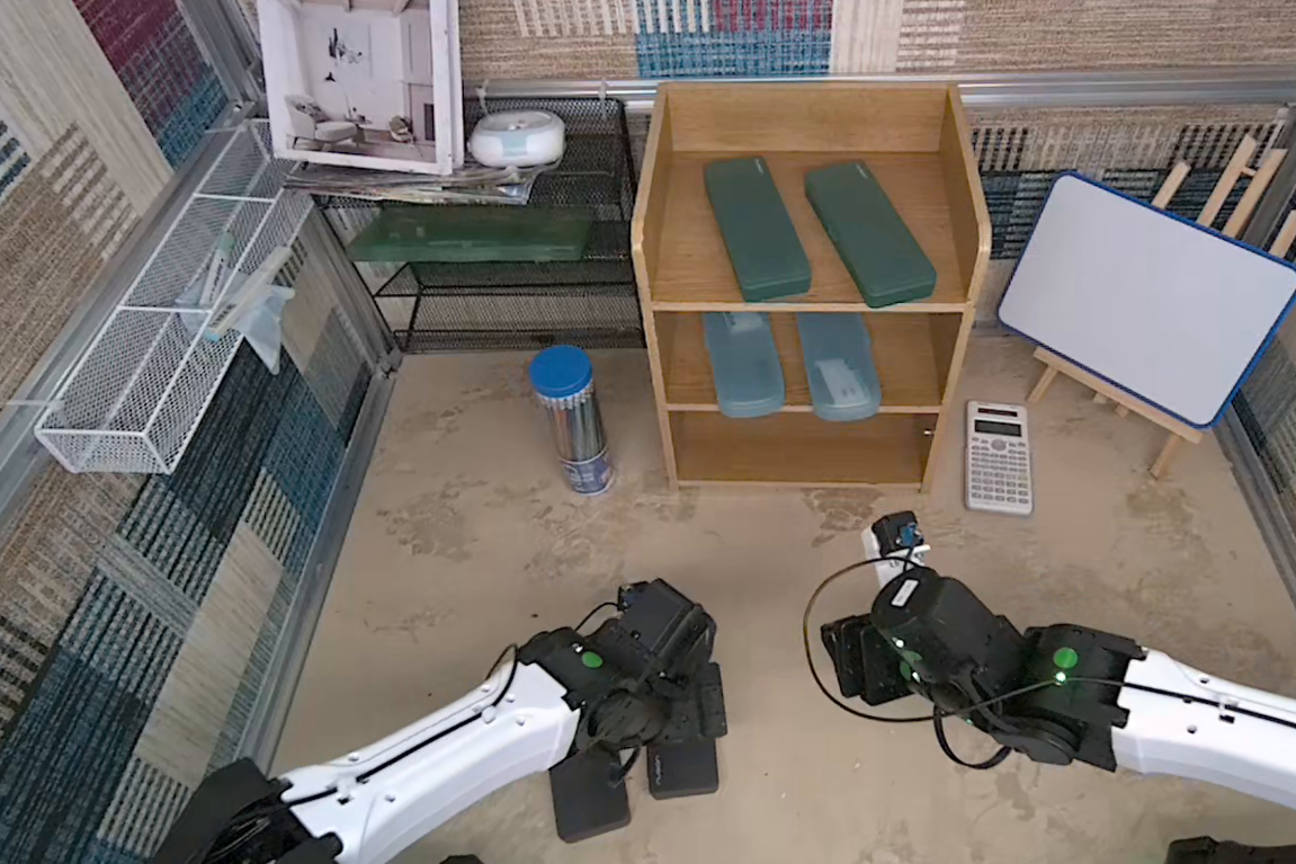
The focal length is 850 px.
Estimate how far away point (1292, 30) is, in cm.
92.9
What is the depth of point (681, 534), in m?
1.03
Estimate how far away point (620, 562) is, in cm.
101.2
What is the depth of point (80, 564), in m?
0.71
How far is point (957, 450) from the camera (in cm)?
109.5
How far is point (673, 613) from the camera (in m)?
0.67
